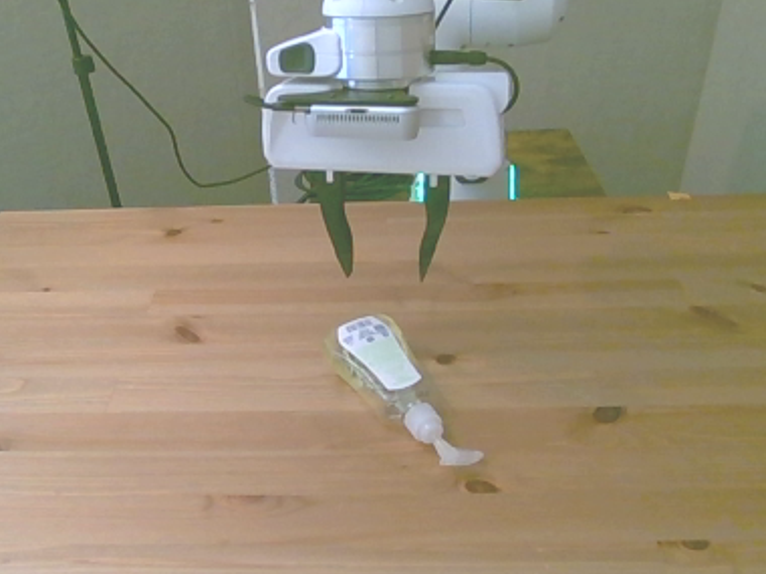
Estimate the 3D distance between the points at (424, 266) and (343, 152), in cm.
12.0
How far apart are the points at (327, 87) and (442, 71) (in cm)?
9.1
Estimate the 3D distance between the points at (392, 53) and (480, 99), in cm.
7.7
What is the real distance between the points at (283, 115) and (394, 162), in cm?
10.0
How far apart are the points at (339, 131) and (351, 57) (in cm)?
7.1
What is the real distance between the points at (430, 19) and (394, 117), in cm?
8.0
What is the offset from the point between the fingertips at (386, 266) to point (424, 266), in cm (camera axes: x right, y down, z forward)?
3.2, 0.0, -2.3
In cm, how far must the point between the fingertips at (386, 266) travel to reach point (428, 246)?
5.0
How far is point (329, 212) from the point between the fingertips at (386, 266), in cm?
7.1
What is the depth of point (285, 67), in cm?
62.4
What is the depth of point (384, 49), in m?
0.588
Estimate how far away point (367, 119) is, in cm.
63.8
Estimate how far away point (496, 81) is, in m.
0.612
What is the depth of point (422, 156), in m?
0.636
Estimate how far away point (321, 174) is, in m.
0.674
